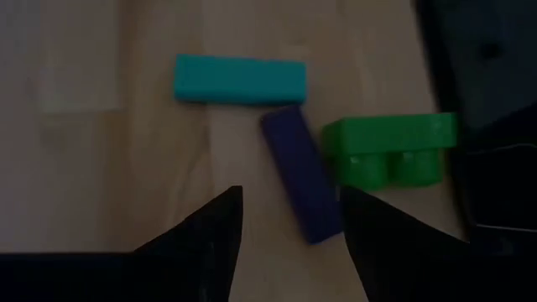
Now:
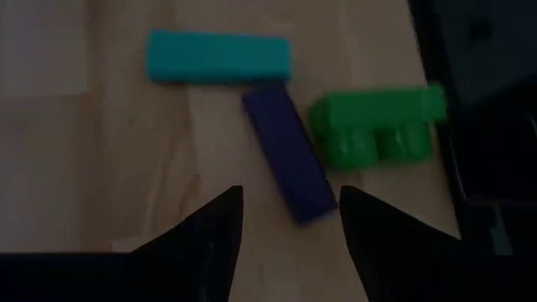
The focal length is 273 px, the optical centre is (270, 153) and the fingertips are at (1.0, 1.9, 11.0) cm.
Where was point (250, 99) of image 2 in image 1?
[266, 120]
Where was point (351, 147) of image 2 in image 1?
[363, 169]
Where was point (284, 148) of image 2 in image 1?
[298, 168]
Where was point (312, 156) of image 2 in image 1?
[324, 176]
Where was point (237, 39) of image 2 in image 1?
[256, 64]
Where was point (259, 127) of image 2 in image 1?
[275, 148]
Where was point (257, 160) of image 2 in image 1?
[272, 178]
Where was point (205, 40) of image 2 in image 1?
[227, 64]
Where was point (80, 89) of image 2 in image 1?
[110, 105]
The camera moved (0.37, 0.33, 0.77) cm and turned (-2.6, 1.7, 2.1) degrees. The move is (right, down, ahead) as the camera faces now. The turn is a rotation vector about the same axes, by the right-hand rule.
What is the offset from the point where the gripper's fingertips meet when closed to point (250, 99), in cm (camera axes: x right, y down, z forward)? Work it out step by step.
In image 1: (266, 120)
Lens distortion: small
Corrected for the turn = (266, 120) rotated by (2.6, -1.7, -2.1) degrees = (256, 108)
Shift in y = 108 - 99 = 9 px, too small to triangulate
Estimated depth: about 14.5 cm
Right of the camera = (x - centre x) * depth / focal length = (250 - 270) * 14.5 / 273 = -1.1 cm
Down from the camera = (y - centre y) * depth / focal length = (99 - 153) * 14.5 / 273 = -2.9 cm
From the fingertips = (right, down, depth) - fingertips = (-1.1, -2.9, 14.5) - (1.0, 1.9, 11.0) = (-2.1, -4.8, 3.5) cm
Would the fingertips close on that exact spot? no
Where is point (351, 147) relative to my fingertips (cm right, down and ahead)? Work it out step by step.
In image 1: (363, 169)
Lens distortion: small
Corrected for the turn = (363, 169) rotated by (2.6, -1.7, -2.1) degrees = (354, 153)
Shift in y = 153 - 147 = 6 px, too small to triangulate
Estimated depth: about 13.6 cm
Right of the camera = (x - centre x) * depth / focal length = (351 - 270) * 13.6 / 273 = 4.0 cm
Down from the camera = (y - centre y) * depth / focal length = (147 - 153) * 13.6 / 273 = -0.3 cm
From the fingertips = (right, down, depth) - fingertips = (4.0, -0.3, 13.6) - (1.0, 1.9, 11.0) = (3.0, -2.2, 2.6) cm
Would the fingertips close on that exact spot? no
